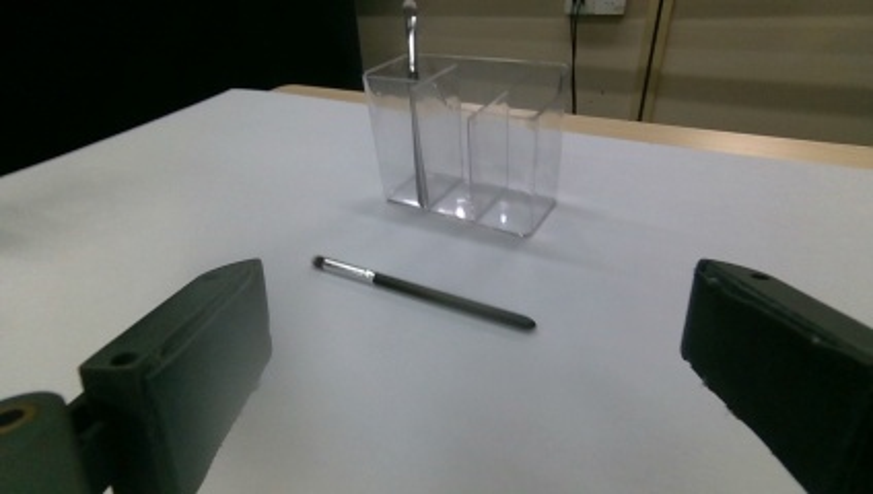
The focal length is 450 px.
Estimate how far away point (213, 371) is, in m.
0.071
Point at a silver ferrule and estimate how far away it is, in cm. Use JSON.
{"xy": [351, 272], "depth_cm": 28.9}
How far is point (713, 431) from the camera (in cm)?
18.5
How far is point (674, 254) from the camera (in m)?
0.279
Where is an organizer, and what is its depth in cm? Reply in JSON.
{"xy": [464, 118], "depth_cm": 27.7}
